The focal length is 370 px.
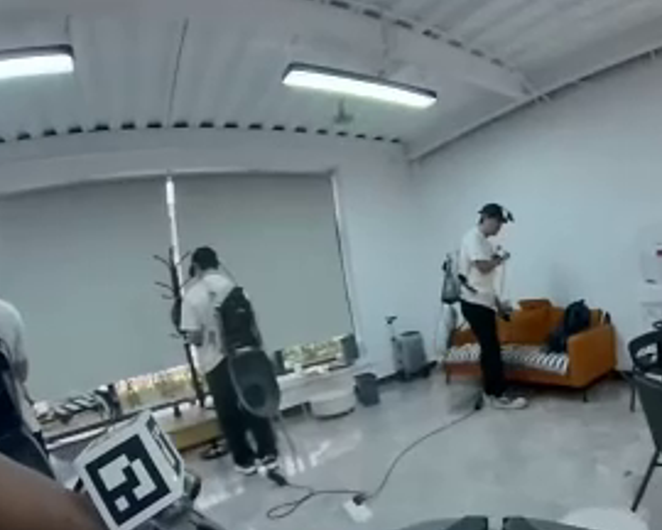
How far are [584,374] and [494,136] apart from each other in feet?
8.162

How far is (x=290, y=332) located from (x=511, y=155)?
2865 mm

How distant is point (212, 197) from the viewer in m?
3.975

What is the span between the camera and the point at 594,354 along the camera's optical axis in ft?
7.274

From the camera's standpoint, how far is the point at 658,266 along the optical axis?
1.834m

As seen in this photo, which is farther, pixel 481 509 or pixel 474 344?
pixel 474 344

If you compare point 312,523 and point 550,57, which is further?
point 550,57

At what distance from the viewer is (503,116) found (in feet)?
10.906

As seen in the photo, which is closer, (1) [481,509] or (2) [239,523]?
(1) [481,509]

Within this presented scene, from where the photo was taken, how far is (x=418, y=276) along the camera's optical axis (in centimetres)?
447.2

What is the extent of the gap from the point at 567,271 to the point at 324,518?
104.48 inches

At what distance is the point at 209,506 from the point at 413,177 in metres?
3.941

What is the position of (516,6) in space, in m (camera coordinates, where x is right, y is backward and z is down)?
(1.030, -2.086, -1.790)

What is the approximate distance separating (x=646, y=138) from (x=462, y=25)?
1.600 meters

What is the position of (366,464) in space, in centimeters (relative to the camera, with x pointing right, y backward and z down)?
(14.9, -218.8, 124.4)

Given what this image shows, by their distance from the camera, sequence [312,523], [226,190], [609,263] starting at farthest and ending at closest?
1. [226,190]
2. [609,263]
3. [312,523]

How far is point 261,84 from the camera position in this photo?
317.6cm

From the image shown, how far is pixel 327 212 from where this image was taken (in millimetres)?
4364

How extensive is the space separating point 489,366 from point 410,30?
8.424 ft

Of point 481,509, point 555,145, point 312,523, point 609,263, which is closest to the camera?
point 481,509

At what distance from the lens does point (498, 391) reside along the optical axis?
2644 millimetres

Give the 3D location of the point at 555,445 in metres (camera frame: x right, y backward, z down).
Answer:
(1.209, -1.674, 1.036)

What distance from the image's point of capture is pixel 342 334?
427.3 cm
